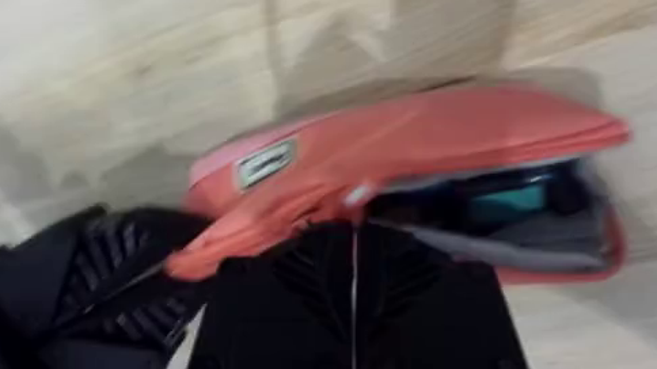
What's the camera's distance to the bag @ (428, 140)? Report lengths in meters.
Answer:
0.212m
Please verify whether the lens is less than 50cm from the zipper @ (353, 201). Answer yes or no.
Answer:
yes
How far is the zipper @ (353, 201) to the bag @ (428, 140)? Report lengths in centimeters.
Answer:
4.2cm
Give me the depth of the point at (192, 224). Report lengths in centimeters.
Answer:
25.5cm
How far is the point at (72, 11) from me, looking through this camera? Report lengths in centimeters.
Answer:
29.2cm
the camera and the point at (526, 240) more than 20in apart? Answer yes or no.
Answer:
no
